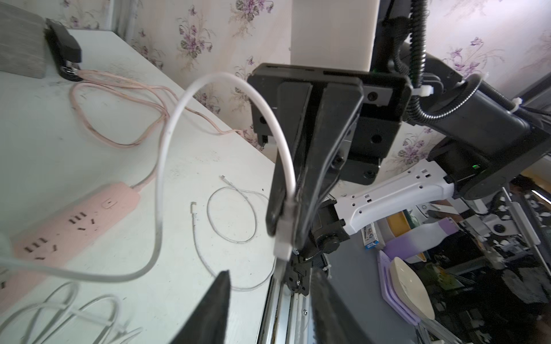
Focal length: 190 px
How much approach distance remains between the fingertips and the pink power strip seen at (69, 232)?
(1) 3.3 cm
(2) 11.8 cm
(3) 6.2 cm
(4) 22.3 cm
2

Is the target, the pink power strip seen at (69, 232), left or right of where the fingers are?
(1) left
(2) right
1

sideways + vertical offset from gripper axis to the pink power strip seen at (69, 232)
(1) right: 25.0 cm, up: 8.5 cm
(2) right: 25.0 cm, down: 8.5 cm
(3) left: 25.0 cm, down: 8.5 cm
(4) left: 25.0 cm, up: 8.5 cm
3

